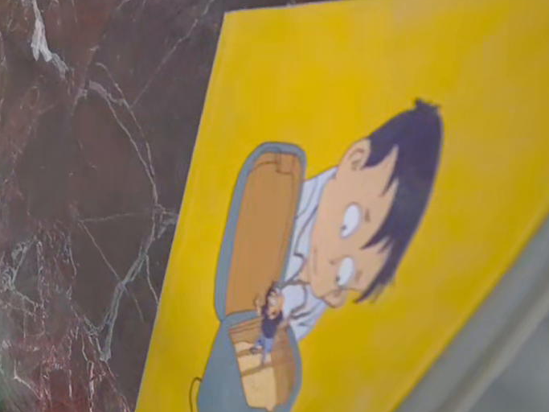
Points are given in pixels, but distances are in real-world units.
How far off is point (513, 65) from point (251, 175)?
7.1 centimetres

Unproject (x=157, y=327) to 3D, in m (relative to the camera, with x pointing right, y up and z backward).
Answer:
(-0.047, -0.046, -0.219)

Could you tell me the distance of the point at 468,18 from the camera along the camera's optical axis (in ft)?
0.498

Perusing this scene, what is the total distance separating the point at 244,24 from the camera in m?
0.206

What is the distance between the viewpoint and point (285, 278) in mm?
168

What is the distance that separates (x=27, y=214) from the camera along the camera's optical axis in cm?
34.3

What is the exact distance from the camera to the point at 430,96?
15.1cm

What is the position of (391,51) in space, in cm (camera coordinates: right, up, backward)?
(2.6, 3.5, -16.1)

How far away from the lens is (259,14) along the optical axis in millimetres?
202

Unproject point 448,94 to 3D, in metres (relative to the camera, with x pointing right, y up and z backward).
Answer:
(0.036, 0.022, -0.149)

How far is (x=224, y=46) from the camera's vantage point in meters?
0.212

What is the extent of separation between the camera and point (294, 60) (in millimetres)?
181

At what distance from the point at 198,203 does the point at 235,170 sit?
2.1 cm

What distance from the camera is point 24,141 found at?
1.159ft

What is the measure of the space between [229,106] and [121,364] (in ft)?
0.407

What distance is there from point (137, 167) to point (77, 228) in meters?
0.064

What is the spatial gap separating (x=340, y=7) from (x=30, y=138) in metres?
0.244
